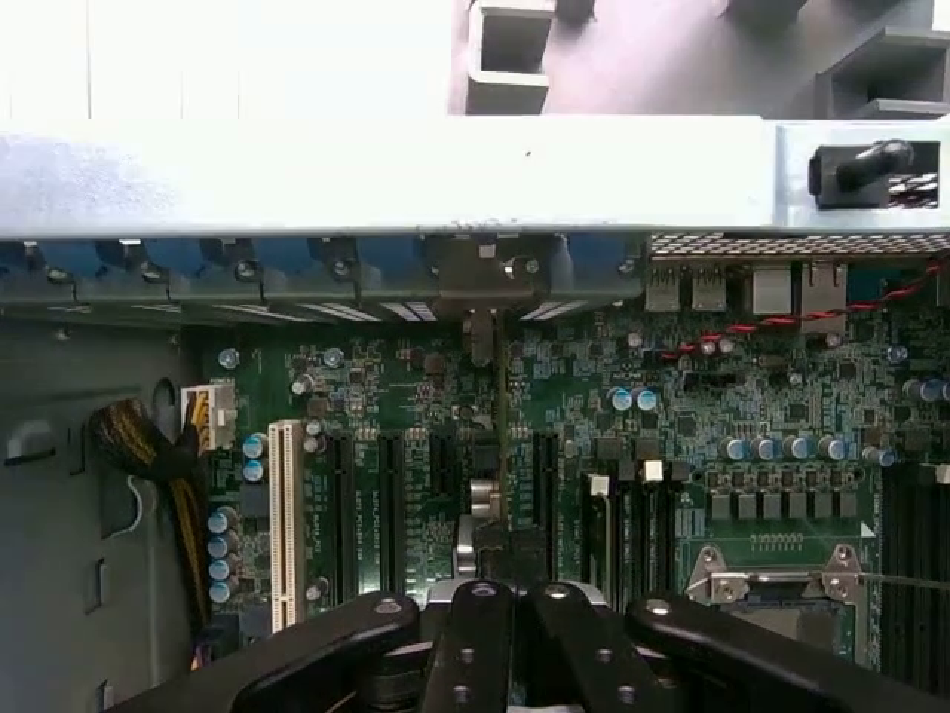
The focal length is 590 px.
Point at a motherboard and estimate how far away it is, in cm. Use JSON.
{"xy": [598, 452], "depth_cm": 23.1}
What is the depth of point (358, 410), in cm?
23.4
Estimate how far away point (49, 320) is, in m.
0.155
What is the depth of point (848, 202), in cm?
8.6
